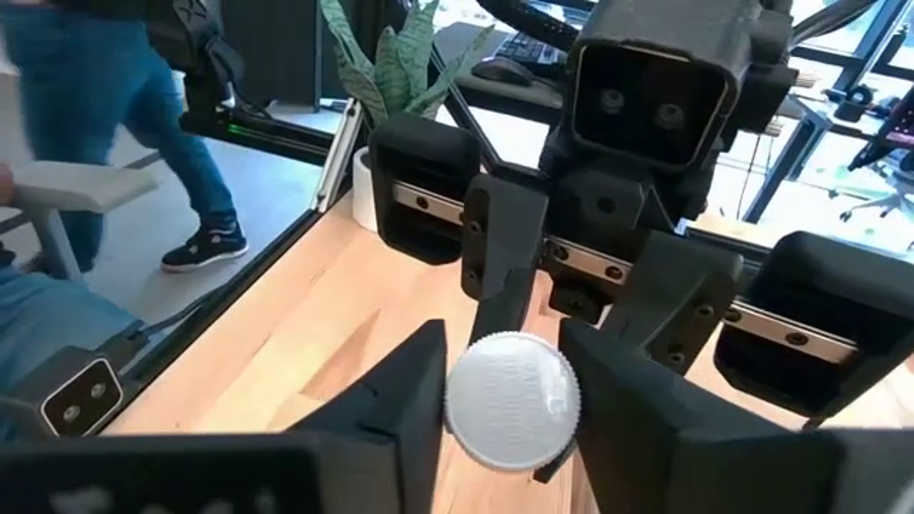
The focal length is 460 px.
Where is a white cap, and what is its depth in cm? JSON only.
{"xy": [511, 393], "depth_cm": 8.7}
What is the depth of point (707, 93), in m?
0.135
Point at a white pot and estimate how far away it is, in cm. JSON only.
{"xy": [360, 190], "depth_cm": 53.9}
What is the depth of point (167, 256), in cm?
168.1
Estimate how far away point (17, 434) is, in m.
0.266
